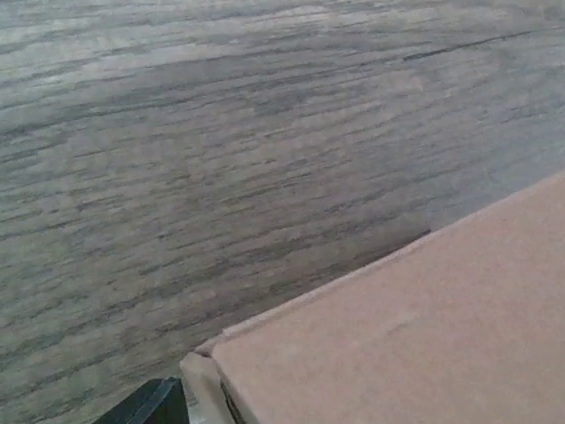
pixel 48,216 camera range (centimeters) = 18
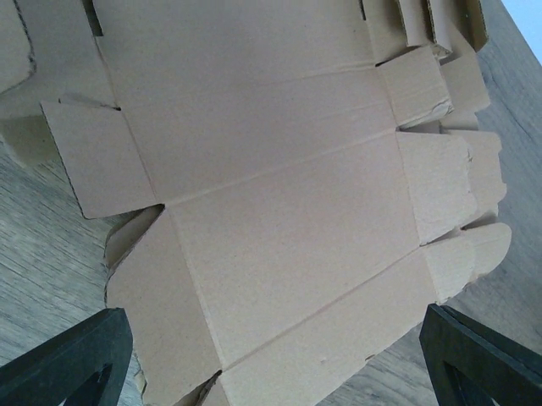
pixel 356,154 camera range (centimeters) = 22
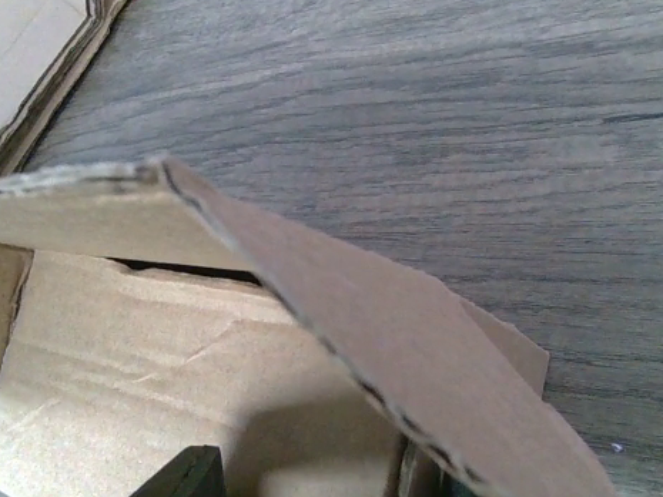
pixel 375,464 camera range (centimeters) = 8
